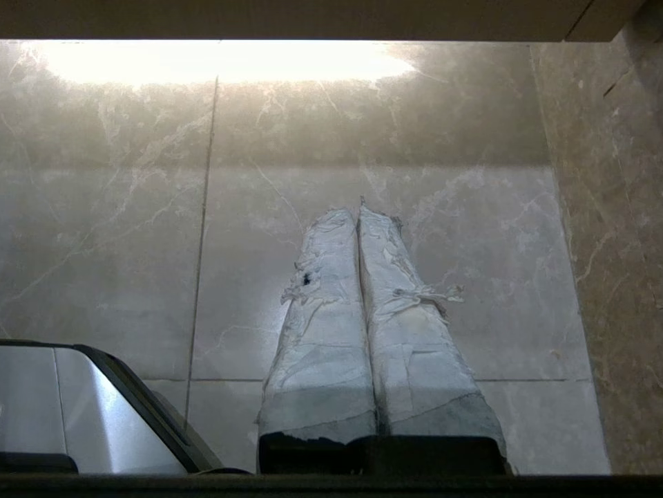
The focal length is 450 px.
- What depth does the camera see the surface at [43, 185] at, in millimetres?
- 705 mm.
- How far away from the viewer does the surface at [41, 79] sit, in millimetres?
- Looks like 772 mm.
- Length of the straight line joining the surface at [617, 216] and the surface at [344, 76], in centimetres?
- roughly 49.0 cm
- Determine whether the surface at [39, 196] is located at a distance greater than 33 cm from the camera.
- yes
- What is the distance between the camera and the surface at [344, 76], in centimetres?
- 80.3 cm from the camera.
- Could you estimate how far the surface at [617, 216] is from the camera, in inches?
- Close to 23.5 in.
